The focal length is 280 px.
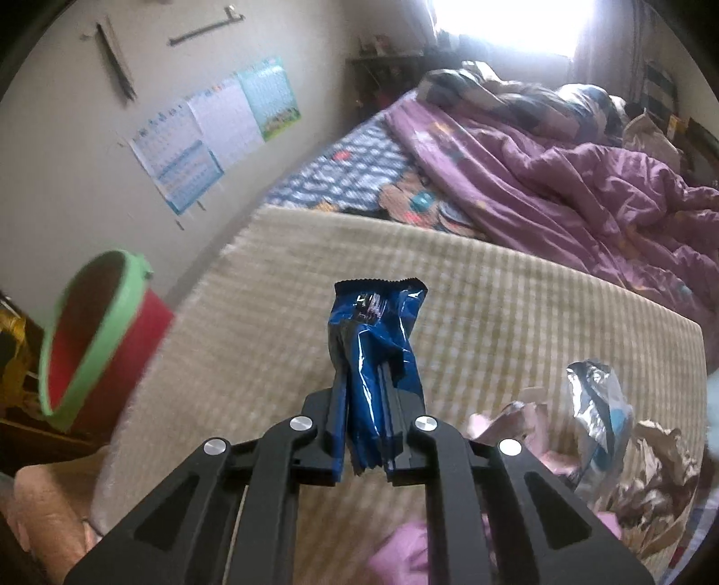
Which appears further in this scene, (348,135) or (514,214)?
(348,135)

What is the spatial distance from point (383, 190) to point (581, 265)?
2.066 ft

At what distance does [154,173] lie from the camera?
103.9 cm

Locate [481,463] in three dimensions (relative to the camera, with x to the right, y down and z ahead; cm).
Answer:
(3.5, 4.6, 6.5)

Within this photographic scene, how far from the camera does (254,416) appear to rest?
171 mm

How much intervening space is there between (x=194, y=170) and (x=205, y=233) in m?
0.410

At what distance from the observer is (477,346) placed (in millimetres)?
170

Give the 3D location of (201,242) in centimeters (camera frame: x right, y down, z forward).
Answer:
(-99.1, -38.0, 149.7)

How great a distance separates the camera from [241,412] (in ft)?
0.574

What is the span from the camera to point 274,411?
172 millimetres

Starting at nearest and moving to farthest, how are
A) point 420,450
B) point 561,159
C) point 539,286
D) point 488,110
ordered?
point 420,450 < point 539,286 < point 561,159 < point 488,110

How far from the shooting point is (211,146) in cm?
127.0

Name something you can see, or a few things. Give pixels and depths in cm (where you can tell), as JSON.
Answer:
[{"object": "silver packet", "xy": [597, 405]}, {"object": "blue foil wrapper", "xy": [375, 355], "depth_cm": 11.5}, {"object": "beige checked blanket", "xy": [472, 293], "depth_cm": 19.3}, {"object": "rumpled purple quilt", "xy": [584, 189], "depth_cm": 54.4}]

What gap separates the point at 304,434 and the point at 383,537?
0.110 meters

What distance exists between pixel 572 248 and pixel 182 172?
1.769 meters

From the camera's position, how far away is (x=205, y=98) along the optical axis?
1.065 metres

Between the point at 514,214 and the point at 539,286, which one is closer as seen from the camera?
the point at 539,286

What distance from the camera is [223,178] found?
1.444 meters
